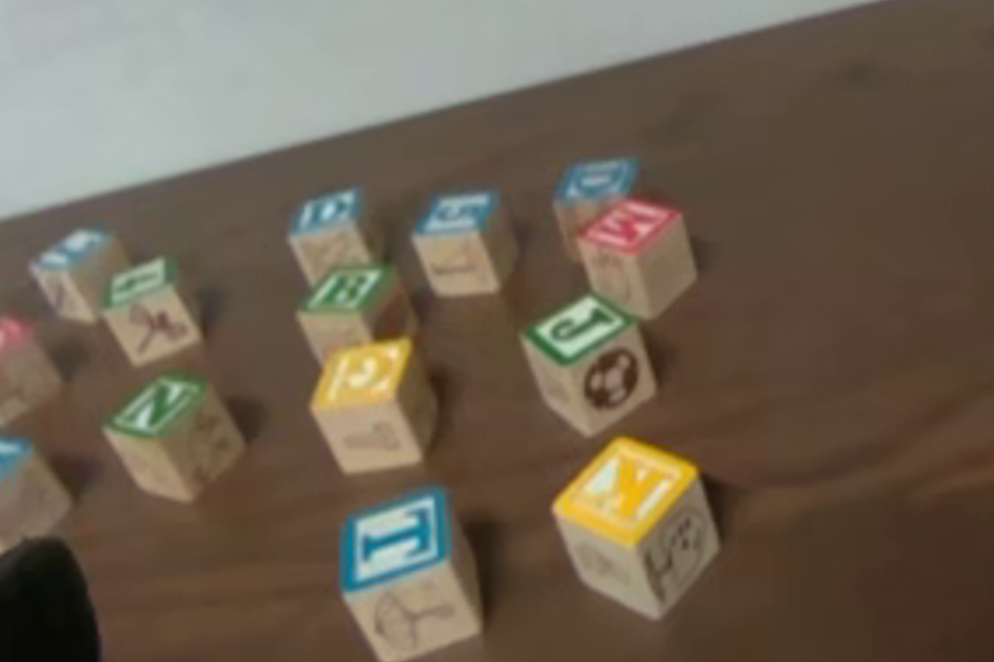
the yellow cube located at [635, 516] real width:
43 mm.
the blue cube located at [404, 569] z distance from camera:
298 mm.
